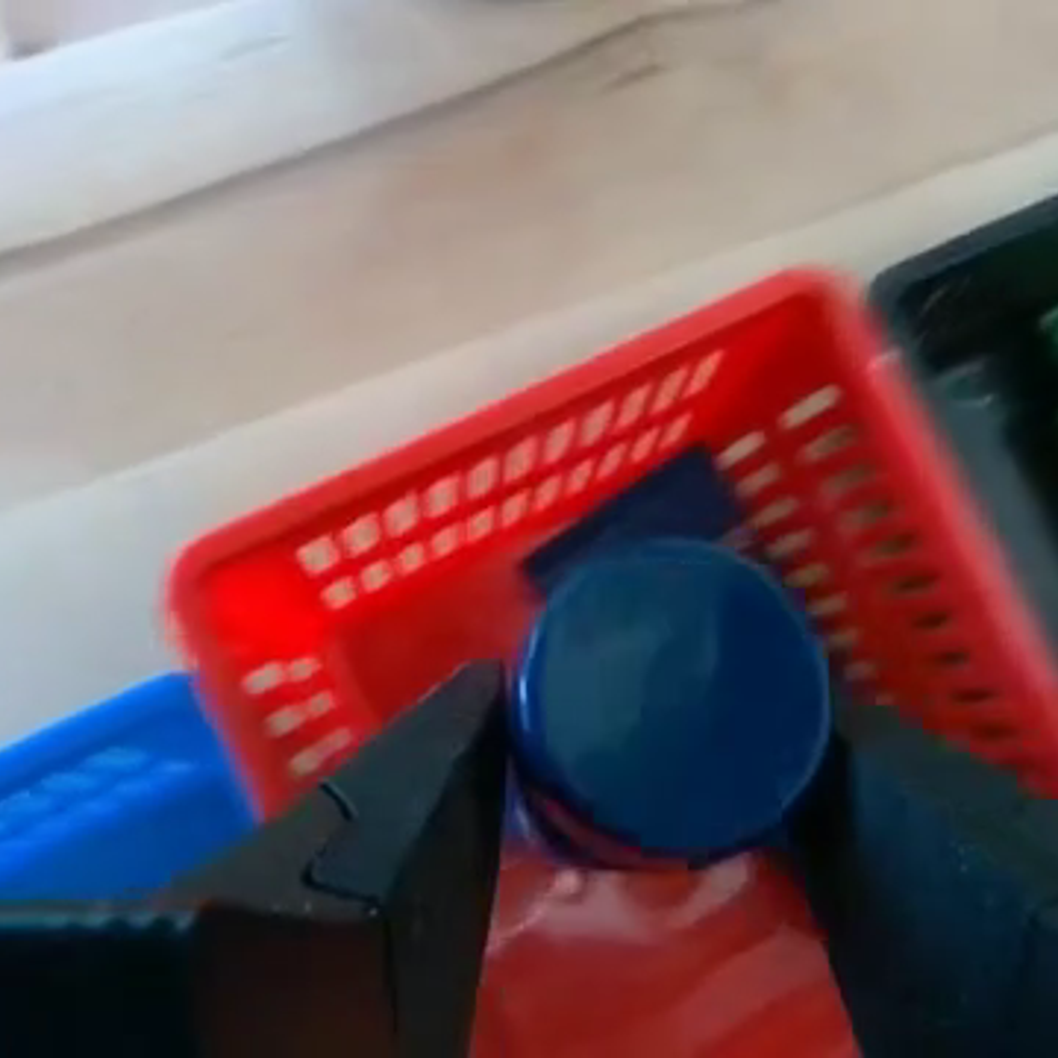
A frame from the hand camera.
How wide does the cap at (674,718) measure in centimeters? 2.7
